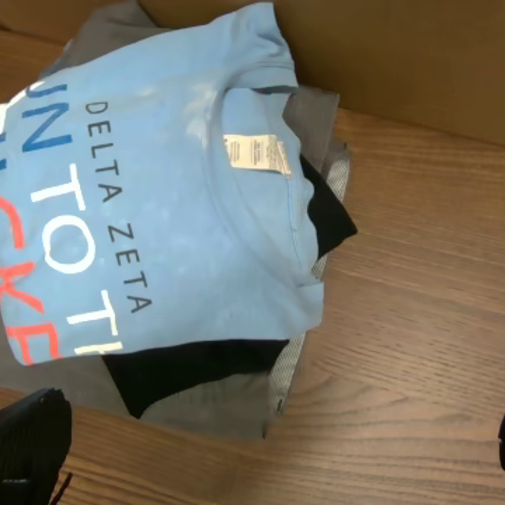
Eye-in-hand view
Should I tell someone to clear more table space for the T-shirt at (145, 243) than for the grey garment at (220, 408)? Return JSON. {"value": "yes"}
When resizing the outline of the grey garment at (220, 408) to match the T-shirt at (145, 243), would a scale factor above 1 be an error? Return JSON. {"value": "no"}
